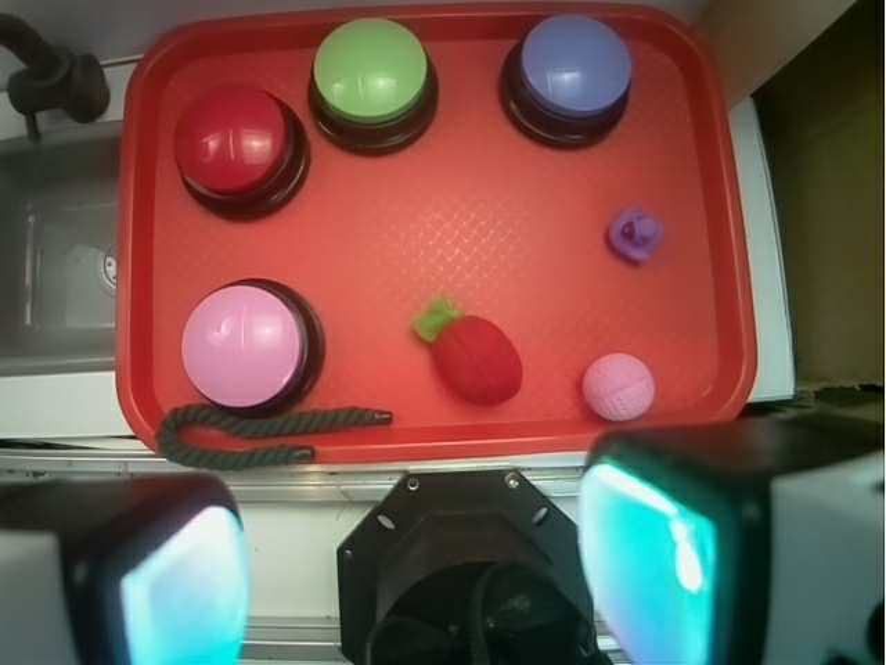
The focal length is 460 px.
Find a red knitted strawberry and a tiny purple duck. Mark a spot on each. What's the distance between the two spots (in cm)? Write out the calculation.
Red knitted strawberry: pixel (475, 356), depth ≈ 26.1 cm
Tiny purple duck: pixel (636, 233), depth ≈ 28.1 cm
Difference across the image ≈ 12.8 cm
Depth difference = 28.1 - 26.1 = 2.0 cm
Distance = sqrt(difference across the image^2 + depth difference^2) = sqrt(12.8^2 + 2.0^2) = 13.0 cm
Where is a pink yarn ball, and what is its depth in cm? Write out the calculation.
Pixel: (616, 385)
Opposite edges: (588, 402), (649, 371)
Size in pixels = sqrt((649 - 588)^2 + (402 - 371)^2) = 68 px
Physical size ≈ 4.0 cm
Depth = focal length * physical size / size in pixels = 460 * 4.0 / 68 = 27.1 cm
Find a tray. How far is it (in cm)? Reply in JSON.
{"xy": [457, 208], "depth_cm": 30.6}
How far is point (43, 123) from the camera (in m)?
0.307
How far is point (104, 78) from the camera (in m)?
0.306
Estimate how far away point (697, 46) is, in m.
0.300
